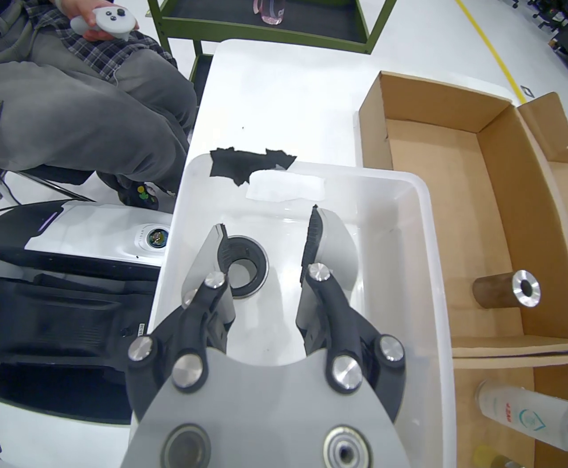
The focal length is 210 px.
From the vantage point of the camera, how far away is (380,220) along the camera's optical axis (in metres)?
0.222

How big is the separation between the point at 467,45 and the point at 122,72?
2501 millimetres

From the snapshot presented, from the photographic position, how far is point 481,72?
1.410m

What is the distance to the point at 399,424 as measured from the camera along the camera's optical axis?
156 millimetres

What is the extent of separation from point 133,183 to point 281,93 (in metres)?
0.566

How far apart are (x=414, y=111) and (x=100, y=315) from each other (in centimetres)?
75.7

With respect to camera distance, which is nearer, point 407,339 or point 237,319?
point 407,339

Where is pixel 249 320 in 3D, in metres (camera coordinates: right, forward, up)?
(-0.028, 0.223, -0.102)

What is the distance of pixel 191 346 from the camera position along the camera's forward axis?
0.063m

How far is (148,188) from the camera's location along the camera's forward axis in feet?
2.462

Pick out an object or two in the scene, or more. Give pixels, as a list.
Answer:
- black ring (252, 265)

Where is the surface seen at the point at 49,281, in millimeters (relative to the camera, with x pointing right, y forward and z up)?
(-597, 524, -150)

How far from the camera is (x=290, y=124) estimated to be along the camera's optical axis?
0.314 meters

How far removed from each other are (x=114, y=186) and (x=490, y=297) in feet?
3.030

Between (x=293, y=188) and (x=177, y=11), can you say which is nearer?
(x=293, y=188)

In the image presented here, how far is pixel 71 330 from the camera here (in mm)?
454

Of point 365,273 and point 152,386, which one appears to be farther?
point 365,273

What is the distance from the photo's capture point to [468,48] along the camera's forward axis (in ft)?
4.968
